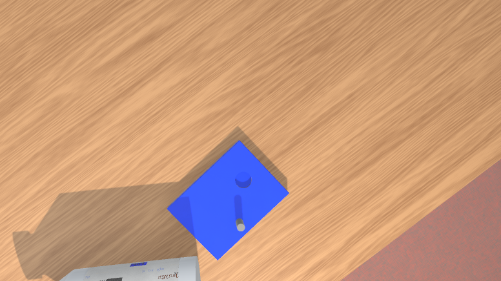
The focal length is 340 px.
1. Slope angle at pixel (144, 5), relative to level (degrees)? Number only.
0
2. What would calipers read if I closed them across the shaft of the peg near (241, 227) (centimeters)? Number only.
0.8
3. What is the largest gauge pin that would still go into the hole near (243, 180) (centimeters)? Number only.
1.7
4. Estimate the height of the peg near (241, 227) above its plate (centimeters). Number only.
1.8
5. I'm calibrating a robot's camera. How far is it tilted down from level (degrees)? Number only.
83
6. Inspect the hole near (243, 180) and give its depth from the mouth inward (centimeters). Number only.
0.4
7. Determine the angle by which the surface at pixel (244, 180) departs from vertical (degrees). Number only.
90
